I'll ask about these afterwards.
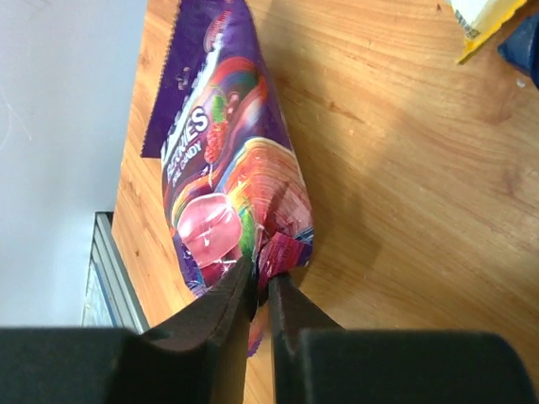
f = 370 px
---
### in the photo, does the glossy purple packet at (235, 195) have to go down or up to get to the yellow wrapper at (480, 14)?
Up

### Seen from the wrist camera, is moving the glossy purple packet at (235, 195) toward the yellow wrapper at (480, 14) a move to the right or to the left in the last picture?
Right

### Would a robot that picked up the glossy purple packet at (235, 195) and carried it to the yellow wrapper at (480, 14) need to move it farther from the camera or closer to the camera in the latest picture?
Closer

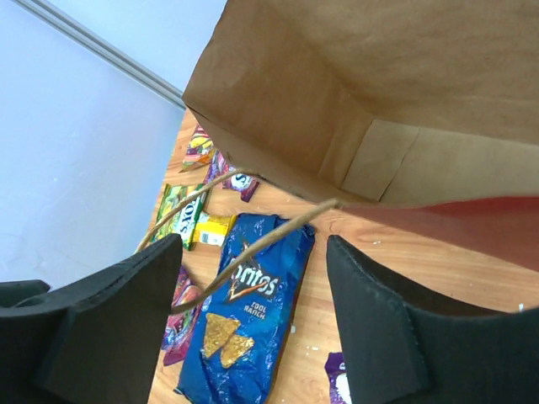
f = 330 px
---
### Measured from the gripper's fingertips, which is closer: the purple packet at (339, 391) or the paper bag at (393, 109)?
The purple packet

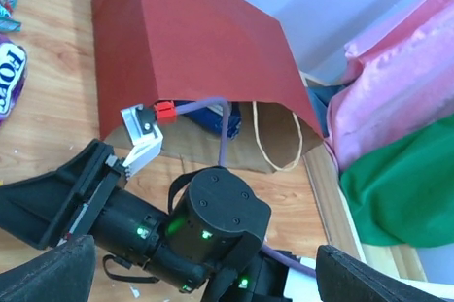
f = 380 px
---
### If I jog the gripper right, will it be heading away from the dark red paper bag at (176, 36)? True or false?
True

